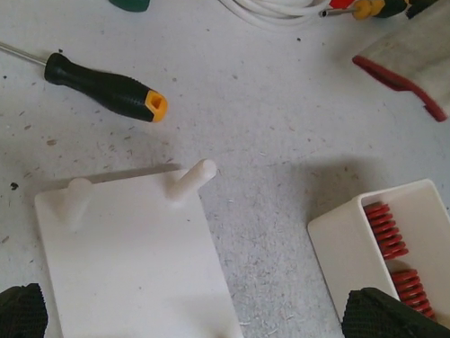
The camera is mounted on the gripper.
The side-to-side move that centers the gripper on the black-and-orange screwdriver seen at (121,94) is 61 mm left.
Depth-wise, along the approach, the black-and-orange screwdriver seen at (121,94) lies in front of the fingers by 203 mm.
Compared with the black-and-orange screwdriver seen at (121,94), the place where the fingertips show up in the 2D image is lower.
